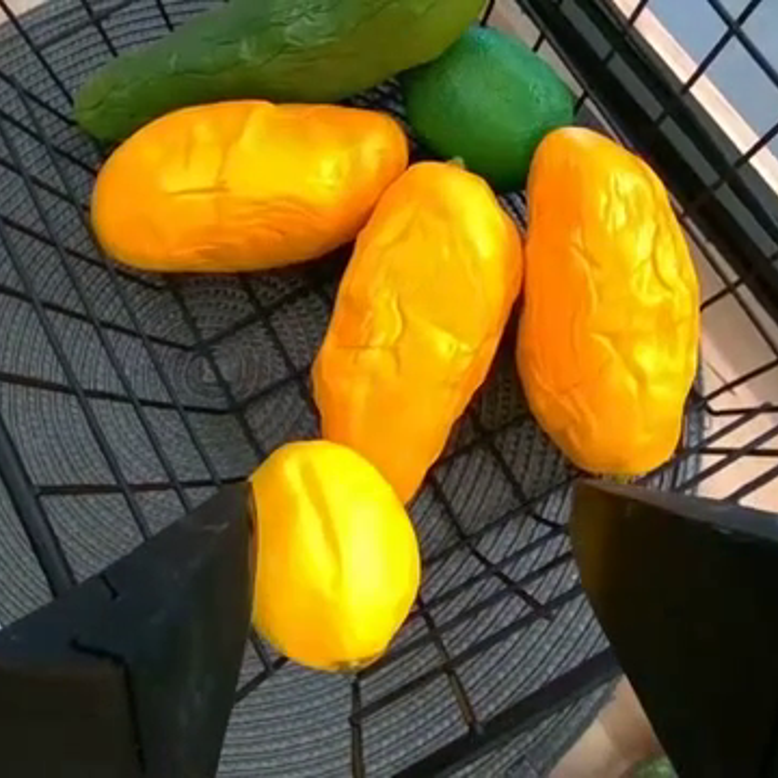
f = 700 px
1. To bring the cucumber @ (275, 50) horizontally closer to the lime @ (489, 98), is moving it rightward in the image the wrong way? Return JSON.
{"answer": "no"}
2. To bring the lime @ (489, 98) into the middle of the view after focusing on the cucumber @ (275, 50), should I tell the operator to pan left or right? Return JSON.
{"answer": "right"}
